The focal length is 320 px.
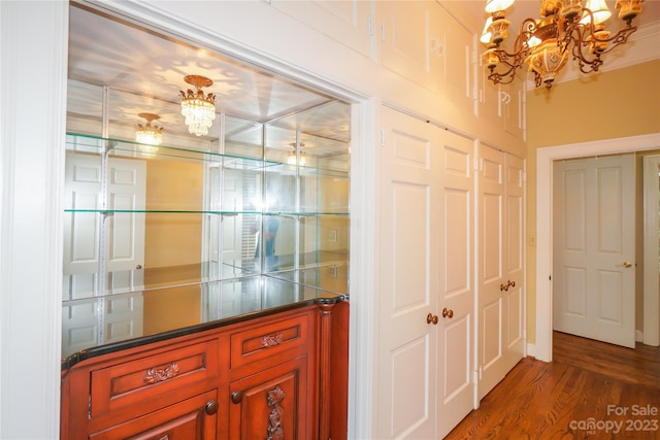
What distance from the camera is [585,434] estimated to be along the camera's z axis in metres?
2.10

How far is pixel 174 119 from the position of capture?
74.9 inches

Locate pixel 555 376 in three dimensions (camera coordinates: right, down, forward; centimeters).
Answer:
(203, 141, 287)

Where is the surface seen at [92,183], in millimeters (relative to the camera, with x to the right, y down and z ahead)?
(-1207, -183, 1613)

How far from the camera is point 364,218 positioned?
1.52m

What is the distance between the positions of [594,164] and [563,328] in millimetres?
2029

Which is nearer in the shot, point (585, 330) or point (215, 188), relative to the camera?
point (215, 188)

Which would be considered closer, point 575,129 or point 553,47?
point 553,47

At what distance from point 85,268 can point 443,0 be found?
99.6 inches

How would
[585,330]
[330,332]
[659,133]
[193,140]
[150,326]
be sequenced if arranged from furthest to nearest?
[585,330] > [659,133] > [193,140] > [330,332] > [150,326]

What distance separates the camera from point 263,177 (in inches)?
89.7

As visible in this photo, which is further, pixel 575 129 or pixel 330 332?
pixel 575 129

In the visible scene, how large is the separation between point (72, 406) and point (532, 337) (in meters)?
3.73

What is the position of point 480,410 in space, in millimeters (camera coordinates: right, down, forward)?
(1105, 1405, 2340)

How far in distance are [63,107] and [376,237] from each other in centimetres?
122

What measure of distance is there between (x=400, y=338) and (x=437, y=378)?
52 centimetres

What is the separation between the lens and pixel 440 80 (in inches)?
77.7

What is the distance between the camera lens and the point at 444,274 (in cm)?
200

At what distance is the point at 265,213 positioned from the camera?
6.77ft

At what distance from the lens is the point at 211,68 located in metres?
1.61

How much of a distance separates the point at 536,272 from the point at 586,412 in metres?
1.26

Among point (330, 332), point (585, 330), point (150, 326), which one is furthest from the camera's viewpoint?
point (585, 330)

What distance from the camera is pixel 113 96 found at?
1.70 metres
